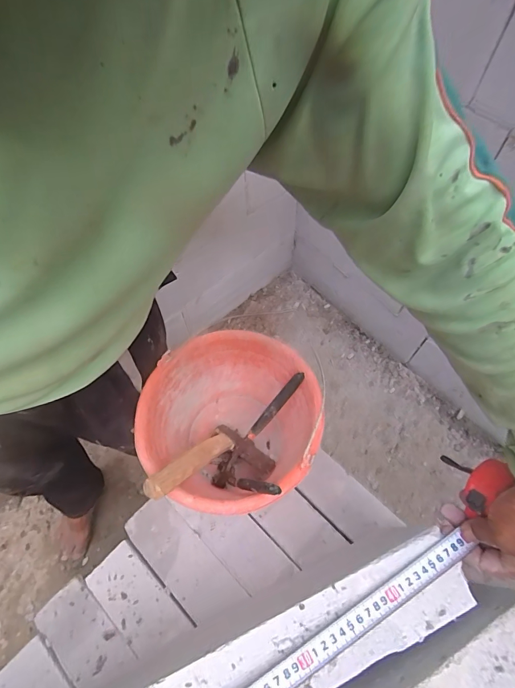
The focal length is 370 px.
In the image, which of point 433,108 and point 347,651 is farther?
point 347,651

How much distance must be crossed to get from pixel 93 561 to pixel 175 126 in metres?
1.185

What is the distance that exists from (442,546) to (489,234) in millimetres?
304

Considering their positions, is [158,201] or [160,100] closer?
[160,100]

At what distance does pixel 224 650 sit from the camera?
13.45 inches

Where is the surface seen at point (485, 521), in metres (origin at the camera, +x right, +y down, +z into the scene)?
(0.212, 0.166, 0.348)

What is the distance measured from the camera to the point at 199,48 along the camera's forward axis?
0.186 m

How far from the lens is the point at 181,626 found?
50.7 cm

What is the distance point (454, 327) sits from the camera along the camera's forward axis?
30.4 cm

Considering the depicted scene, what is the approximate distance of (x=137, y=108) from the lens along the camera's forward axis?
0.195m

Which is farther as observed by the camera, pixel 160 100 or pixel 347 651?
pixel 347 651

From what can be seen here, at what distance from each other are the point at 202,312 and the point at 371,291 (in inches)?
22.29

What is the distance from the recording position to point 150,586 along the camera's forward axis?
1.732 ft

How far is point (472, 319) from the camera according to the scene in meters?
0.290

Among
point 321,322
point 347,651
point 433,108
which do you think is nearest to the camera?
point 433,108

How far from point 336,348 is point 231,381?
760 millimetres

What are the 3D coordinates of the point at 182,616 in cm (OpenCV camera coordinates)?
(-10.4, 37.4, 51.3)

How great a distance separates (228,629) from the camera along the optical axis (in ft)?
1.653

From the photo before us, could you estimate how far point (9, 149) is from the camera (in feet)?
0.599

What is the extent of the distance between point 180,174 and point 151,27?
7.5 cm

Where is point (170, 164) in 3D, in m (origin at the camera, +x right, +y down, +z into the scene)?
(-0.053, -0.110, 0.228)

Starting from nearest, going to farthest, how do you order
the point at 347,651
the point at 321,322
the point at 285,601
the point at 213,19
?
the point at 213,19, the point at 347,651, the point at 285,601, the point at 321,322

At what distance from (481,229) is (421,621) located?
0.351m
